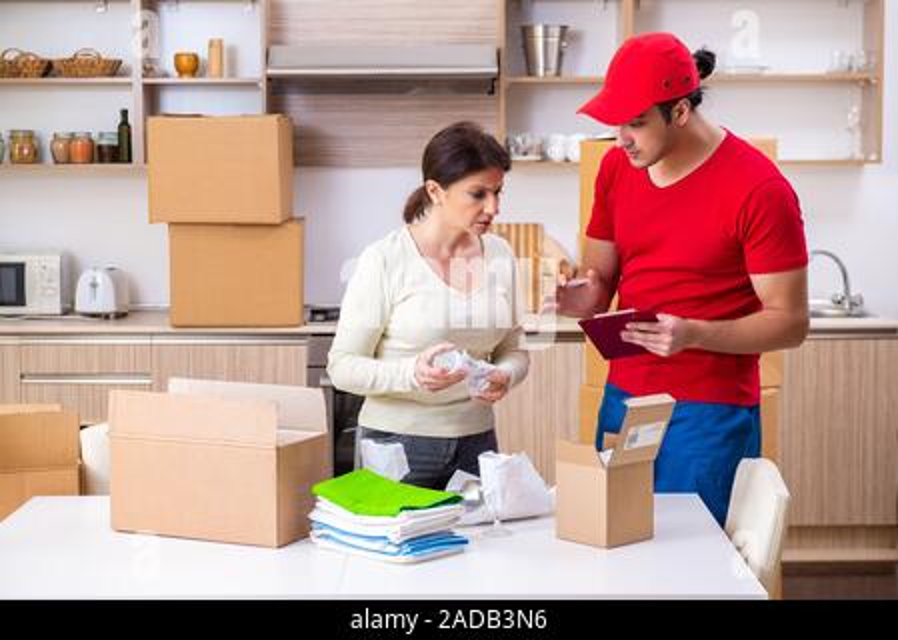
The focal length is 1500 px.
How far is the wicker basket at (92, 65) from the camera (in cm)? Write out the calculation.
Opposite edges: (52, 62), (122, 62)
Physical span: about 24.5 cm
Span in pixels = 122 - 52 = 70 px
Depth = focal length * physical span / span in pixels = 1500 * 24.5 / 70 = 525.0 cm
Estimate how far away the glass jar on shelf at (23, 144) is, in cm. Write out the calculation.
Opposite edges: (23, 129), (23, 164)
Physical span: about 12.3 cm
Span in pixels = 164 - 129 = 35 px
Depth = focal length * physical span / span in pixels = 1500 * 12.3 / 35 = 527.1 cm
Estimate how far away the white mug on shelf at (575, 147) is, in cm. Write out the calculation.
Opposite edges: (579, 133), (569, 161)
Physical span: about 10.5 cm
Span in pixels = sqrt((579 - 569)^2 + (161 - 133)^2) = 30 px
Depth = focal length * physical span / span in pixels = 1500 * 10.5 / 30 = 525.0 cm
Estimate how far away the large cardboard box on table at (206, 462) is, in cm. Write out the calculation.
Opposite edges: (109, 462), (330, 462)
Physical span: about 39.0 cm
Span in pixels = 330 - 109 = 221 px
Depth = focal length * physical span / span in pixels = 1500 * 39.0 / 221 = 264.7 cm
